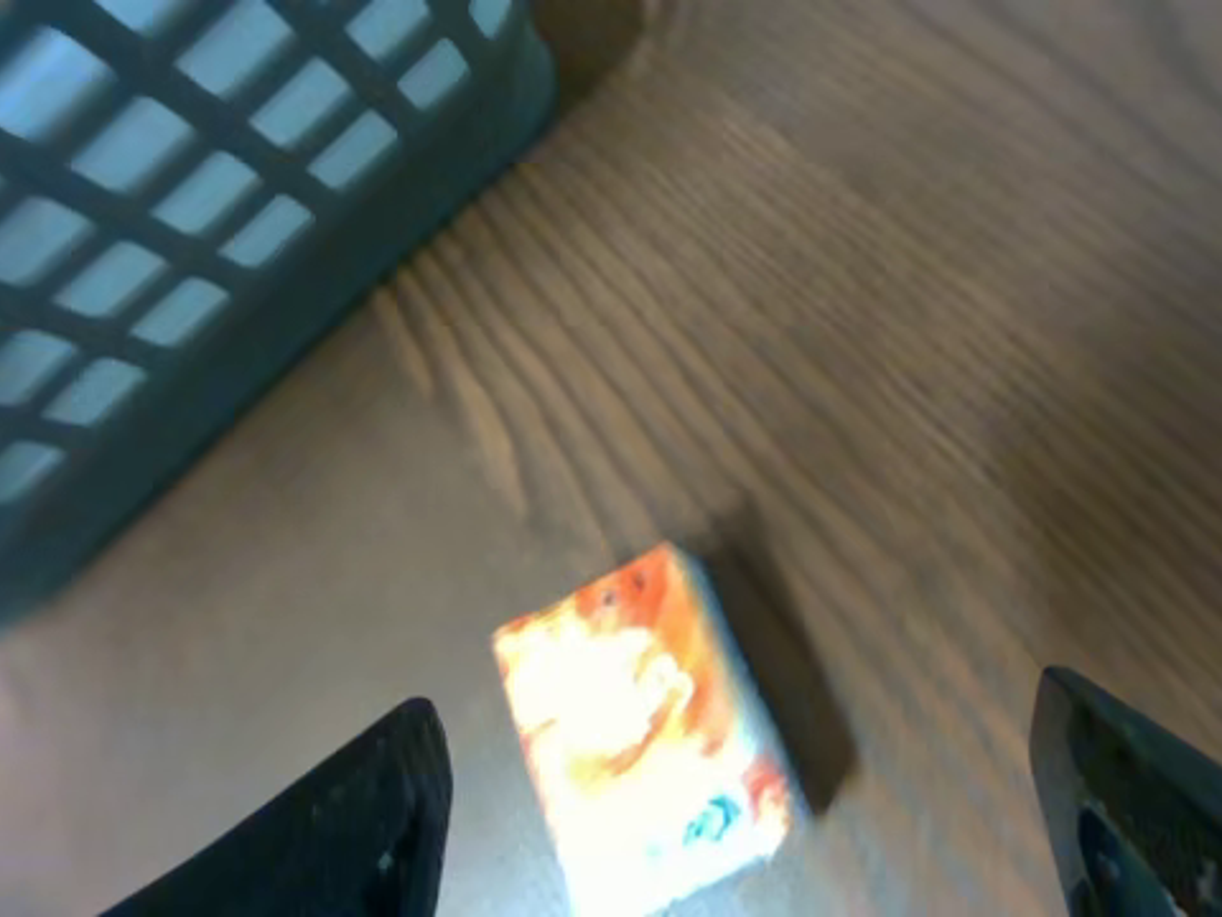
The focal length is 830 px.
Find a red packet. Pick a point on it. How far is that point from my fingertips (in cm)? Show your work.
Where the fingertips would meet: pixel (713, 758), depth ≈ 9.5 cm
Red packet: pixel (647, 734), depth ≈ 19.3 cm
Ahead = object depth − fingertip depth = 19.3 − 9.5 = 9.8 cm
Right of the fingertips ≈ -1.6 cm
Down from the fingertips ≈ 3.1 cm
Distance = √(ahead² + right² + down²) = √(9.8² + (-1.6)² + 3.1²) = 10.4 cm
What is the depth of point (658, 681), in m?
0.197
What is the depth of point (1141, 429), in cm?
20.9
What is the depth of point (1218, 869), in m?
0.064
